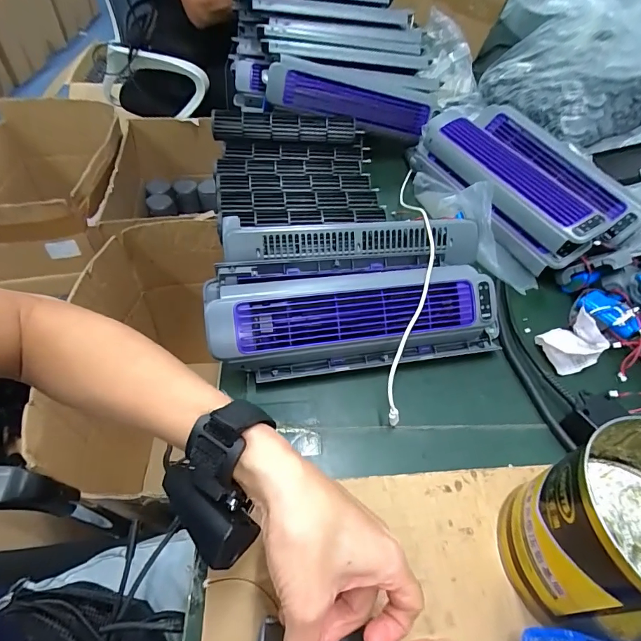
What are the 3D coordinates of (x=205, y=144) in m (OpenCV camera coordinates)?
(-0.312, -0.480, 1.078)

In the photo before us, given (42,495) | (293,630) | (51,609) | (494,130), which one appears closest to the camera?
(293,630)

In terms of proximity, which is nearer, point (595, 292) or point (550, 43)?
point (595, 292)

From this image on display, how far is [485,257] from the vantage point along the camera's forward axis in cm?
50.2

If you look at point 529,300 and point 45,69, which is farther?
point 45,69

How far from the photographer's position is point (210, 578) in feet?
0.92

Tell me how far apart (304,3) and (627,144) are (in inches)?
21.90

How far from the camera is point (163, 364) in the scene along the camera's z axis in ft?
0.86

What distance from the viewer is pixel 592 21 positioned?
58.9 cm

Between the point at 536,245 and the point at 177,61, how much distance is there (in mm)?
901

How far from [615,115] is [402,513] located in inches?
27.27

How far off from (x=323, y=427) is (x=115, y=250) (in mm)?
696

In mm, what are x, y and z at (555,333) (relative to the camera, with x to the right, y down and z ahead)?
(268, 15, 453)

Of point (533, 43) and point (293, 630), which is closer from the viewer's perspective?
point (293, 630)

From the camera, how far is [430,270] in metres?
0.42

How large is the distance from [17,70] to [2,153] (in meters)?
1.10

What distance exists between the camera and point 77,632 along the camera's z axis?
12.38 inches

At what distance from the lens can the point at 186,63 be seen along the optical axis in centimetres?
93.5

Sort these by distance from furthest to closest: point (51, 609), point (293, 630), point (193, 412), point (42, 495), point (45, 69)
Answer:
point (45, 69) → point (42, 495) → point (51, 609) → point (193, 412) → point (293, 630)

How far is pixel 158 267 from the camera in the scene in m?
0.90

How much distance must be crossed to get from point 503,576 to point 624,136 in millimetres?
712

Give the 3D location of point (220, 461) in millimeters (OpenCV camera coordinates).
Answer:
(-57, 81, 227)

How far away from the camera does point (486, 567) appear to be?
31.0cm
